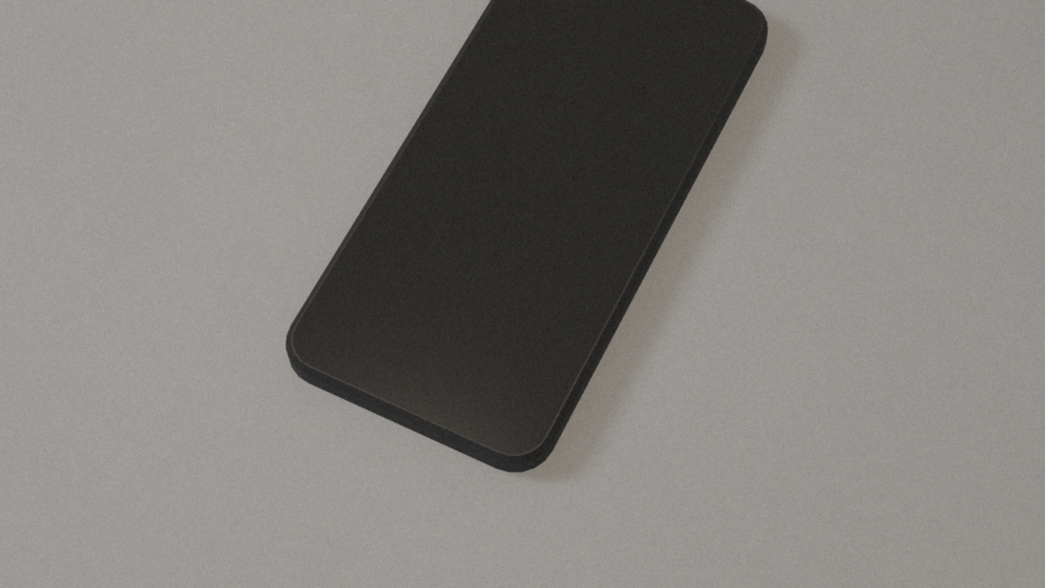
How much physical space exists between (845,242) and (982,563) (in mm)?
88

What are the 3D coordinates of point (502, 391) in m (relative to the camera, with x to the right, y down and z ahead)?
(-0.005, 0.023, 0.453)

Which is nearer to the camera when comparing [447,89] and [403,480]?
[403,480]

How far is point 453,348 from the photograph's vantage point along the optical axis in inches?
18.07

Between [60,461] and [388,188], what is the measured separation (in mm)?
104

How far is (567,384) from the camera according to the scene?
454 millimetres

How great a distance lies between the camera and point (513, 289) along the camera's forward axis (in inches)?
18.35

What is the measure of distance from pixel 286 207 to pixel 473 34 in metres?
0.067

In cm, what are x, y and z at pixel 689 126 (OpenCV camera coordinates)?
(4.2, -4.2, 48.7)

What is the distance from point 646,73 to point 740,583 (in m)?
0.136

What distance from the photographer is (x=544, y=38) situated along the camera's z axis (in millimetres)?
500

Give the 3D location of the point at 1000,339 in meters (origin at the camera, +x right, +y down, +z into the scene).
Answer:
(0.116, 0.011, 0.466)

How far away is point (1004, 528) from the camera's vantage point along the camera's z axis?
0.444 m

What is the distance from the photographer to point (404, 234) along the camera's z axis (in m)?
0.474

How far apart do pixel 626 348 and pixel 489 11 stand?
0.101 metres

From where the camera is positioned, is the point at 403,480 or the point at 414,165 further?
the point at 414,165

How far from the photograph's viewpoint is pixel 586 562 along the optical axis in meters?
0.442

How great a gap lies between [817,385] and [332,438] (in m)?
0.117

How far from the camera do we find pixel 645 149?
0.484m

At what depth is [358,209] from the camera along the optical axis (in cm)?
48.7
